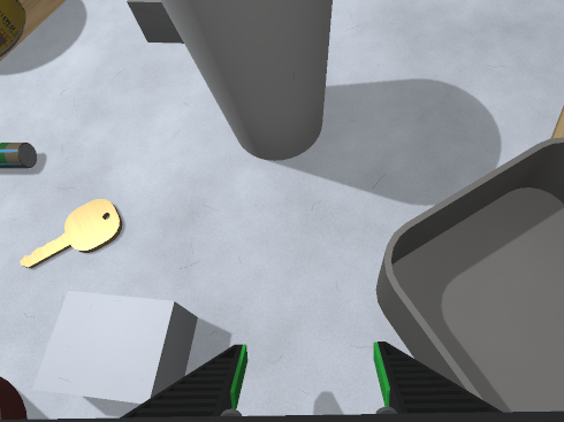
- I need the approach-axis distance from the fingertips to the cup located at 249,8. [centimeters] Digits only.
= 2.5
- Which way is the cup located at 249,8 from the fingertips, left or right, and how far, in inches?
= 0.8 left
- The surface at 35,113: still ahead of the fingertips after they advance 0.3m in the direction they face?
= No.
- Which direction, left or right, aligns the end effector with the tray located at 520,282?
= right
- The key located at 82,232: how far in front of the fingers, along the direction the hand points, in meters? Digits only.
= 0.078
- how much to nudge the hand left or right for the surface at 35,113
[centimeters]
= 16.9 left
